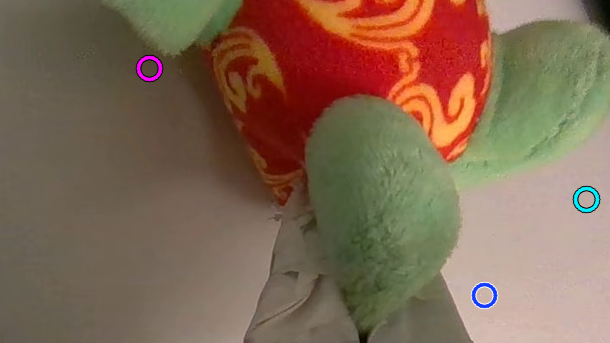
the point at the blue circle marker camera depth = 0.20 meters
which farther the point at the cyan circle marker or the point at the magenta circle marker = the point at the cyan circle marker
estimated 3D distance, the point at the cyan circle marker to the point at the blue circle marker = 0.09 meters
